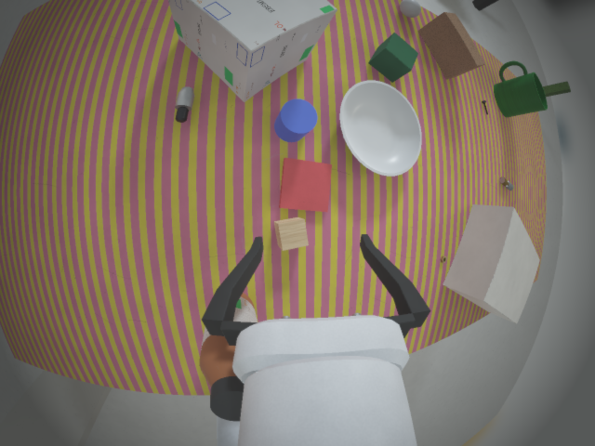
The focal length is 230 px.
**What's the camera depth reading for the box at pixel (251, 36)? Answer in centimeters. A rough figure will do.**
about 12 cm

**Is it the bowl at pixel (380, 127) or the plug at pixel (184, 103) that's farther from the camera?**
the bowl

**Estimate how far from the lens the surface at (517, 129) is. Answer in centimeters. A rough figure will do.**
about 36 cm

